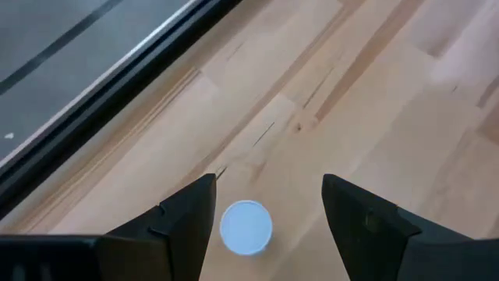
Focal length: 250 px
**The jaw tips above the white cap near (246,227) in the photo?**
yes

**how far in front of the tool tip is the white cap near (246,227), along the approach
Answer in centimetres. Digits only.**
0.6

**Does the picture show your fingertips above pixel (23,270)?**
yes

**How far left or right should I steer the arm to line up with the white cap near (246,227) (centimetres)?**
left 1.2

